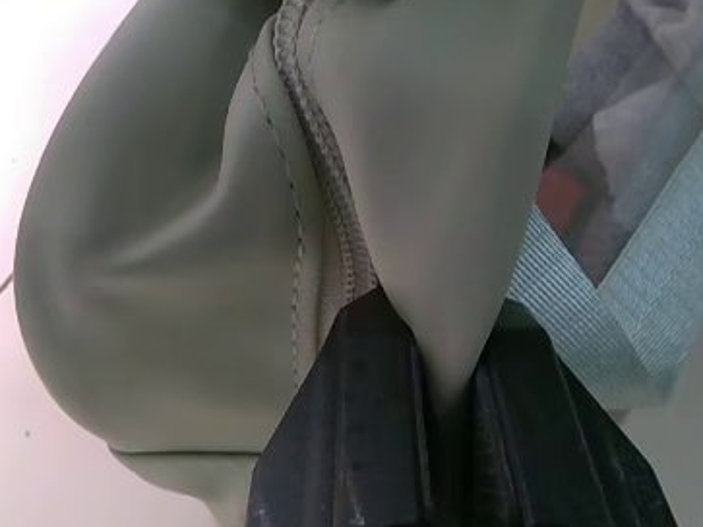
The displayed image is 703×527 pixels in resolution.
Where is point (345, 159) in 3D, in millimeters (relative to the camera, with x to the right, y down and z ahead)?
(-1, -12, 88)

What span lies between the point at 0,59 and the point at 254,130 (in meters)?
0.257

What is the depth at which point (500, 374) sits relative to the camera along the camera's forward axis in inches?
2.79

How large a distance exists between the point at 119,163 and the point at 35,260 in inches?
0.74

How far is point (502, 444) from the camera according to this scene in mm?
66

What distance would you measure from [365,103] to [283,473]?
40 mm

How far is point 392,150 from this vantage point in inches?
3.19

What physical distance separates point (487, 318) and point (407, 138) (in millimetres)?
20

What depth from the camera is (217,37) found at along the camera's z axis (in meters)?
0.111

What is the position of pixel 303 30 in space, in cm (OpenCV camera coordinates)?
(-0.6, -2.8, 9.3)

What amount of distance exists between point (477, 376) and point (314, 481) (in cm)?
1.9

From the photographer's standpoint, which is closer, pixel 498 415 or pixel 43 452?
pixel 498 415

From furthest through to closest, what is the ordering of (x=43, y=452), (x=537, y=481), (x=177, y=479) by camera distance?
(x=43, y=452)
(x=177, y=479)
(x=537, y=481)

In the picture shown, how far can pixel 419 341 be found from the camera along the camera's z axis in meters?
0.078

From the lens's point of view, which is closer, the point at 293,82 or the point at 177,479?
the point at 293,82

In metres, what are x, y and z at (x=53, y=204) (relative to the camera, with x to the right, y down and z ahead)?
(-0.043, -0.009, 0.111)

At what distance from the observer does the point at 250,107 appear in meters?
0.098

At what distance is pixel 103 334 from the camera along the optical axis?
113 millimetres

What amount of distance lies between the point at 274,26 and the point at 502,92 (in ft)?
0.115

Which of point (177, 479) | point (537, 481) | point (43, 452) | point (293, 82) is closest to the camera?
point (537, 481)

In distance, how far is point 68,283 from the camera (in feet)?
0.363

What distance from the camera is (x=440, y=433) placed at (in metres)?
0.076
